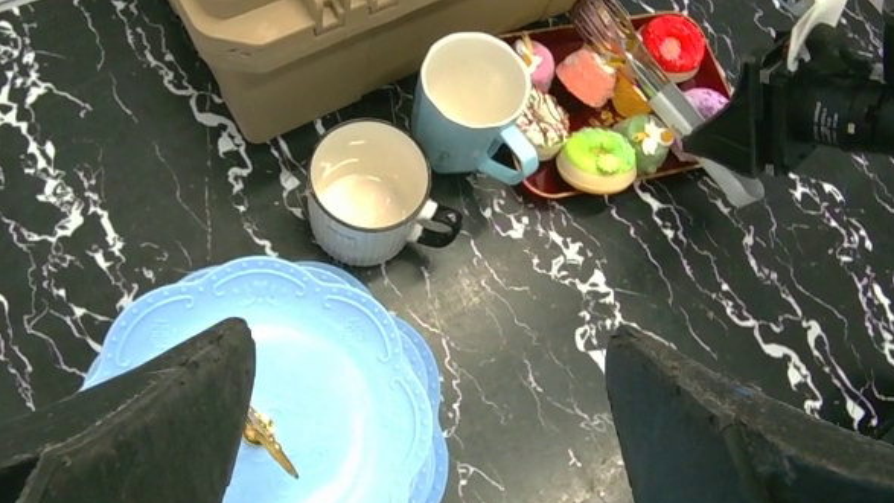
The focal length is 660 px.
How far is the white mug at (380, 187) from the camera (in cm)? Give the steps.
True span ≈ 9.0 cm
Opposite edges: (308, 208), (430, 174)
Span in the image = √((430 − 308)² + (208 − 174)²) = 127 px
Depth = focal length × true span ÷ span in the image = 660 × 9.0 ÷ 127 = 46.8 cm
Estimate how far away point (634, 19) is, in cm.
65.8
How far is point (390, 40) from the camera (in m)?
0.513
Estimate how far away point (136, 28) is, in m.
0.578
